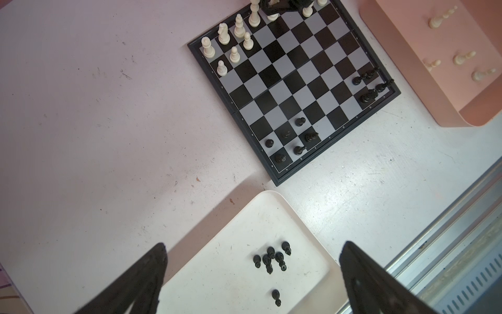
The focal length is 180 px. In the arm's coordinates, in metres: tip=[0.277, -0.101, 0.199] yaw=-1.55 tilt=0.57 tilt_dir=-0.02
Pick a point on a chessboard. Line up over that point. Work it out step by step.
Chessboard: pixel (288, 81)
Spot straight below the gripper: (247, 201)
Error right in the picture ≈ 0.065 m
Error up in the picture ≈ 0.178 m
Picture right, in the arm's axes = (cos(yaw), sin(yaw)) = (cos(-1.55), sin(-1.55)) = (0.021, -1.000)
Picture up, in the arm's axes = (-sin(yaw), cos(yaw)) = (1.000, 0.021)
Move = error right * picture right + error up * picture up = 0.065 * (0.021, -1.000) + 0.178 * (1.000, 0.021) = (0.179, -0.061) m
New position = tip + move = (0.277, -0.101) + (0.179, -0.061) = (0.456, -0.162) m
Length of the move = sqrt(0.179^2 + (-0.061)^2) = 0.189 m
Lined up before the move (within 0.02 m)? 0.189 >= 0.02, so no
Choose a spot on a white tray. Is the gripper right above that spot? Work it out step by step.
White tray: pixel (220, 284)
Spot straight below the gripper: (247, 201)
Error right in the picture ≈ -0.042 m
Error up in the picture ≈ -0.118 m
Picture right, in the arm's axes = (cos(yaw), sin(yaw)) = (cos(-1.55), sin(-1.55)) = (0.021, -1.000)
Picture up, in the arm's axes = (-sin(yaw), cos(yaw)) = (1.000, 0.021)
Move = error right * picture right + error up * picture up = -0.042 * (0.021, -1.000) + (-0.118) * (1.000, 0.021) = (-0.119, 0.040) m
New position = tip + move = (0.277, -0.101) + (-0.119, 0.040) = (0.158, -0.061) m
Length of the move = sqrt((-0.119)^2 + 0.040^2) = 0.126 m
Lined up (within 0.02 m)? 0.126 >= 0.02, so no
